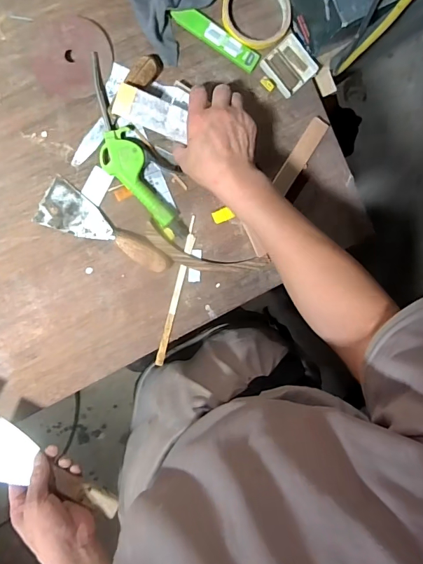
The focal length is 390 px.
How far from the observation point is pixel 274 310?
0.696 meters

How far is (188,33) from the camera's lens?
0.501 m

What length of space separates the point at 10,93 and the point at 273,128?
13.62 inches

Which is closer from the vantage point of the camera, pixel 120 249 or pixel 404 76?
pixel 120 249

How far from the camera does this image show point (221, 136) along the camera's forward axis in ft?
1.432

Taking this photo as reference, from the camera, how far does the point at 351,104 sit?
142.8 centimetres

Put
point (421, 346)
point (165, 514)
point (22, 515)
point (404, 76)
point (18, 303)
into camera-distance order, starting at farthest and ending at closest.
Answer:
point (404, 76) → point (18, 303) → point (22, 515) → point (165, 514) → point (421, 346)

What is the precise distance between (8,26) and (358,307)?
0.536 metres

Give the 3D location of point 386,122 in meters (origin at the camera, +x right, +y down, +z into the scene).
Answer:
(0.662, -0.604, 1.443)

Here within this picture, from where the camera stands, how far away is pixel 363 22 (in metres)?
0.429

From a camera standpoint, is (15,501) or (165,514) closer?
(165,514)

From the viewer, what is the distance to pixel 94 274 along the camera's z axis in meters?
0.547

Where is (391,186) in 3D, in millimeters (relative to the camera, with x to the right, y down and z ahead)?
(712, -379, 1520)

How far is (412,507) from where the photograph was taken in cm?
21.1

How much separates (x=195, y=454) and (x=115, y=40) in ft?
1.637

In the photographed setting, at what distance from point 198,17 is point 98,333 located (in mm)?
446

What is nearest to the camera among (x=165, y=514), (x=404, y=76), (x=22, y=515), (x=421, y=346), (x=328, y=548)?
(x=328, y=548)

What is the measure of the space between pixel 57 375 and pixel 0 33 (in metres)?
0.454

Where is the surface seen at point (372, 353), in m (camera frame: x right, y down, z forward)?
(0.142, 0.062, 0.345)

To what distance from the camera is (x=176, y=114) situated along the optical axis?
0.476 m

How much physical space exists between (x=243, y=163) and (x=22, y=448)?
461mm

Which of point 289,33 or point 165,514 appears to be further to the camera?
point 289,33

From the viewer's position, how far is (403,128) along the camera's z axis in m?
1.443
